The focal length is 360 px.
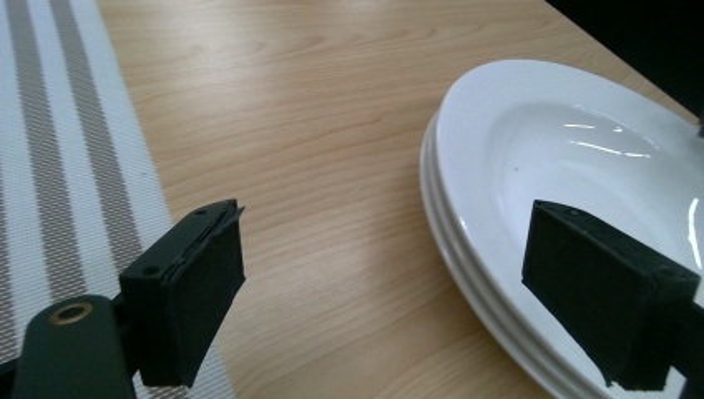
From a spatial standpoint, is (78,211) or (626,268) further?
(78,211)

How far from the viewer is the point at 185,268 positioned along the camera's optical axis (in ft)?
0.219

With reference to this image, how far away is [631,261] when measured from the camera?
0.065 meters

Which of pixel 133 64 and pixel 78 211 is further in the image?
pixel 133 64

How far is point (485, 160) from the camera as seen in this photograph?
6.84 inches

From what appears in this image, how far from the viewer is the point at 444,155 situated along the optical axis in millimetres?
156

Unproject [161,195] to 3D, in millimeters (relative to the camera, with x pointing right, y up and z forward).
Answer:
(-90, 2, 172)

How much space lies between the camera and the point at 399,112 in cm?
25.3

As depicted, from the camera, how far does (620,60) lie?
400mm

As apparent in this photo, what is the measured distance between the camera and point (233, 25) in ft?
0.875

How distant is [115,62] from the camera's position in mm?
216

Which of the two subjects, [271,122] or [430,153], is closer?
[430,153]

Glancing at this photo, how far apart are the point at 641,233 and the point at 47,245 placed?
11.98 inches

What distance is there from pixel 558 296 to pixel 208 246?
7.9 centimetres

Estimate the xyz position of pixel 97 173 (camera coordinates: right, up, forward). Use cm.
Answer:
(-12.1, 1.2, 17.0)

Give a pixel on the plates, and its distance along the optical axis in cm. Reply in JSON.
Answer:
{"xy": [572, 167], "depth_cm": 22.5}

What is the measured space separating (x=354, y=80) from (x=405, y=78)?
0.044 m

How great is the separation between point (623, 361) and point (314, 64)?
0.810 feet
